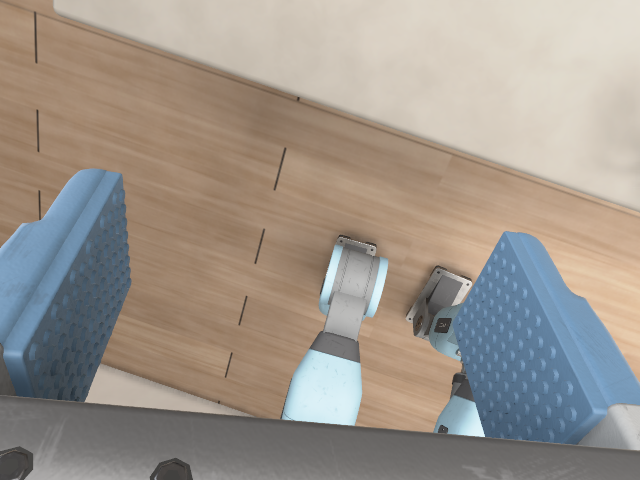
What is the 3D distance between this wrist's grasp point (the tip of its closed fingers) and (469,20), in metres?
0.463

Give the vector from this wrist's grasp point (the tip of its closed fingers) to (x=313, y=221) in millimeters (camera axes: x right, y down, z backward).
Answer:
(-17, -62, -1360)

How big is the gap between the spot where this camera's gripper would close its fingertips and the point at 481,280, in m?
0.047

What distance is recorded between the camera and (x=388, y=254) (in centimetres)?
150.3

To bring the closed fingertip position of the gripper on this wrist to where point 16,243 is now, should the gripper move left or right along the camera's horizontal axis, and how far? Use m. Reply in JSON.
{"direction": "left", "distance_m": 0.053}

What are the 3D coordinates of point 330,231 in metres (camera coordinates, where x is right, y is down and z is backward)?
(0.032, -0.026, -1.498)

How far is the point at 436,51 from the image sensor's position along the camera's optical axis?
520 mm

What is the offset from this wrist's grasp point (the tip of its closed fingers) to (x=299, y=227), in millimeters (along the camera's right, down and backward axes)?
(-61, -44, -1378)

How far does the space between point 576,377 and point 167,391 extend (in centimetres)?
206.1

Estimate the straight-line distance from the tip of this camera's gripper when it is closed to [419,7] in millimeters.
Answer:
458

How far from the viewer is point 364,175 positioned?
1.390m

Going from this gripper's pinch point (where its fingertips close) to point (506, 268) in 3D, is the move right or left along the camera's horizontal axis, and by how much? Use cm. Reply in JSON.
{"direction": "right", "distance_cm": 5.0}

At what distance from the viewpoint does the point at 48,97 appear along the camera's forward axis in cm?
143.9

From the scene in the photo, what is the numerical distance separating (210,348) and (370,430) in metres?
1.851

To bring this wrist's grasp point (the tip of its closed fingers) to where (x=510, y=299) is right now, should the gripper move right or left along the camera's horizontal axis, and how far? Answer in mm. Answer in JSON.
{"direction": "right", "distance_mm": 49}

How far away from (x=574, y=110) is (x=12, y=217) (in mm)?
1773

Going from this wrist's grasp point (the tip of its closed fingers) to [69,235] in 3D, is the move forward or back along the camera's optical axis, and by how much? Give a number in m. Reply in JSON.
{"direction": "back", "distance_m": 0.037}

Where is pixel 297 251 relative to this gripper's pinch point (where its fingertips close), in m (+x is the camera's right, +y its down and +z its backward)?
(-0.069, 0.032, -1.422)

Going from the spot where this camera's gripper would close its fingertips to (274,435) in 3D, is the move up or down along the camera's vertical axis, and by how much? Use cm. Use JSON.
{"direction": "down", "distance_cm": 2.1}

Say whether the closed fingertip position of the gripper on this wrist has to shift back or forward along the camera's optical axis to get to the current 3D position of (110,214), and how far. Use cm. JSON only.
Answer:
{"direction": "back", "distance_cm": 2.5}
